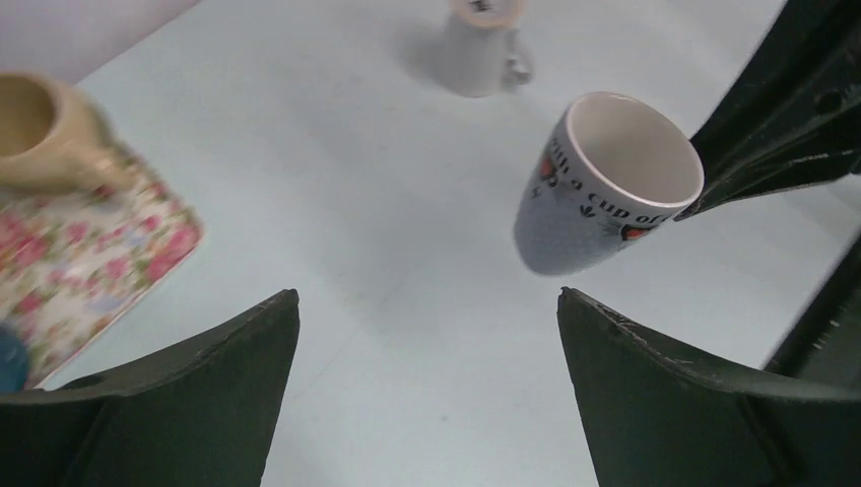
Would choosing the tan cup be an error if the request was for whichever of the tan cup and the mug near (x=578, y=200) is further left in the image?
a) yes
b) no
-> b) no
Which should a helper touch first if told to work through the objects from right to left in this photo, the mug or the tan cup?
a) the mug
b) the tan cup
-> a) the mug
